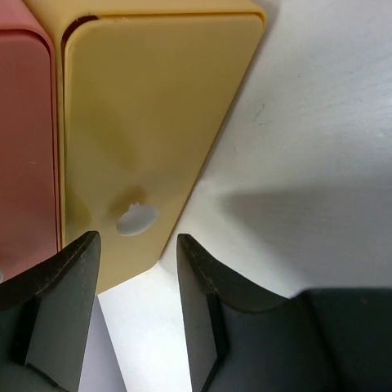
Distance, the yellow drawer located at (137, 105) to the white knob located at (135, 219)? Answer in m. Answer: 0.064 m
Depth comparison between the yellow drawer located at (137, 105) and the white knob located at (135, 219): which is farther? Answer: The white knob
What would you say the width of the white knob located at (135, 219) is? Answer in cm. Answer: 2.1 cm
